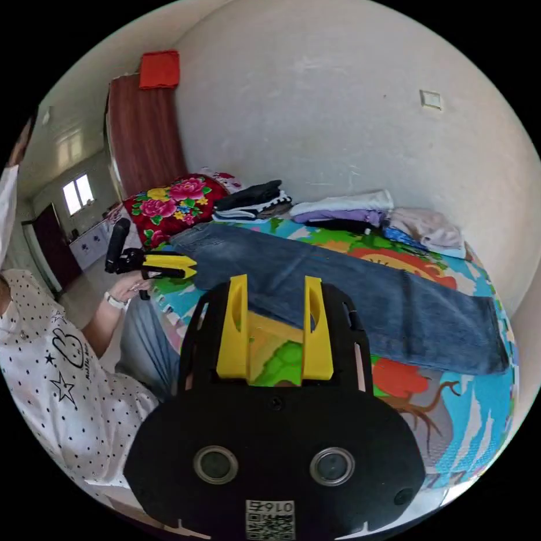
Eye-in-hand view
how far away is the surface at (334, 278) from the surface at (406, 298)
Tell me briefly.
The distance is about 21.0 centimetres.
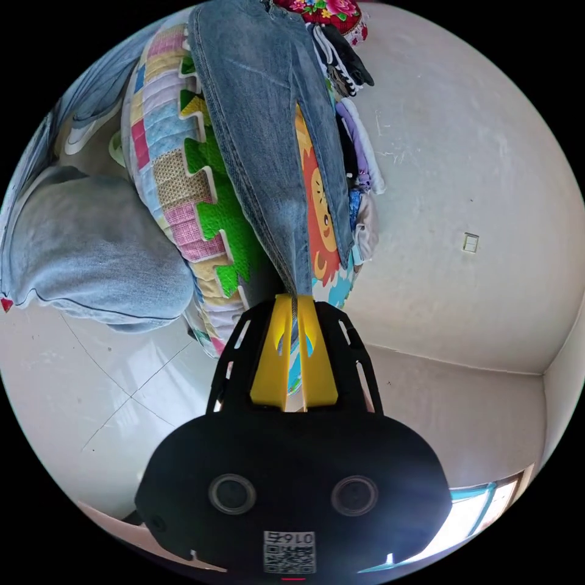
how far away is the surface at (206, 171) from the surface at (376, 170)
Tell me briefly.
The distance is about 82.2 centimetres.
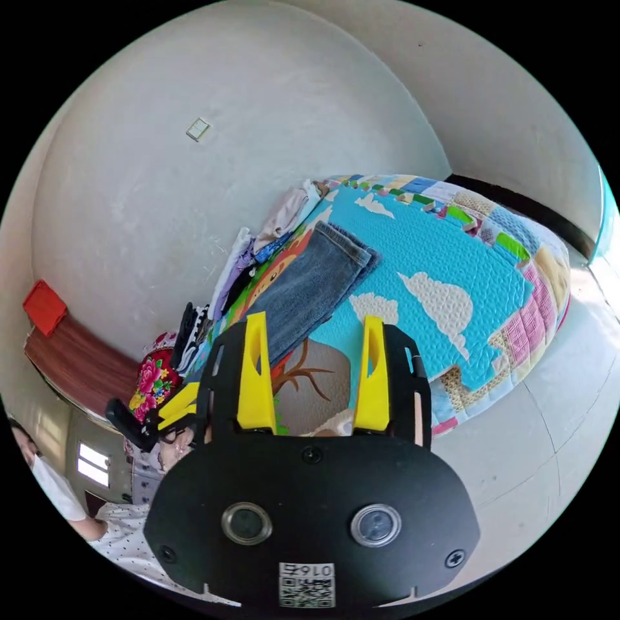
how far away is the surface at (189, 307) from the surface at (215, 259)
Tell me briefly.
The distance is about 41.0 centimetres.
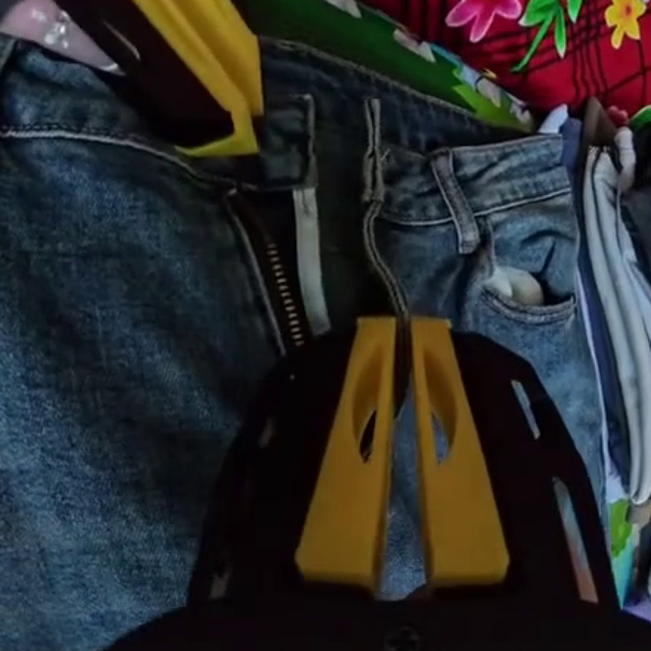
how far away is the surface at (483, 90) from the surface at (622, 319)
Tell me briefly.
The distance is about 26.4 centimetres.
